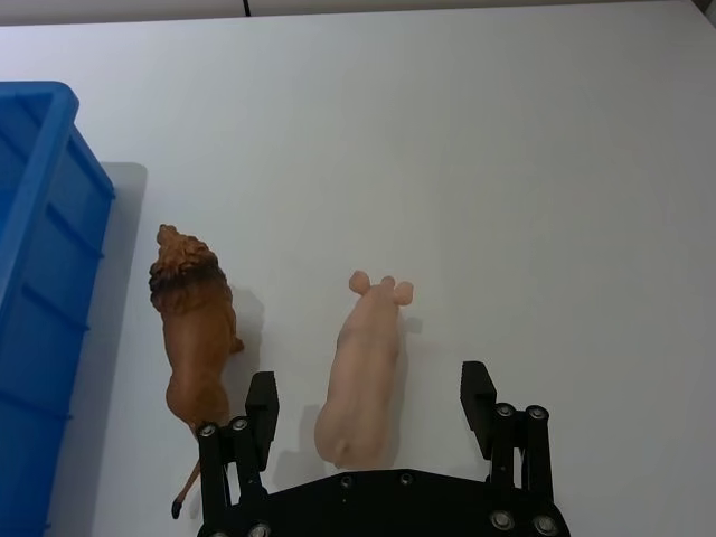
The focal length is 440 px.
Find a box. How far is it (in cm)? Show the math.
Position in the image: (45, 281)
Edge pixels: (57, 82), (57, 462)
Size in pixels = 462 - 82 = 380 px
Physical size: about 19.5 cm
Distance from the camera = focal length * physical size / size in pixels = 440 * 19.5 / 380 = 22.6 cm
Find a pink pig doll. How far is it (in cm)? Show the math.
Position in the image: (364, 380)
Edge pixels: (331, 365), (396, 378)
Size in pixels = sqrt((396 - 331)^2 + (378 - 365)^2) = 66 px
Physical size: about 3.0 cm
Distance from the camera = focal length * physical size / size in pixels = 440 * 3.0 / 66 = 20.0 cm
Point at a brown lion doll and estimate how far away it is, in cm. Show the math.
Position in the image: (199, 337)
Edge pixels: (163, 332), (235, 321)
Size in pixels = sqrt((235 - 163)^2 + (332 - 321)^2) = 73 px
Physical size: about 3.1 cm
Distance from the camera = focal length * physical size / size in pixels = 440 * 3.1 / 73 = 18.7 cm
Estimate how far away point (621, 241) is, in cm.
27.1
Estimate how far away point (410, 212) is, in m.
0.28
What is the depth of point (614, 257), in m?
0.27
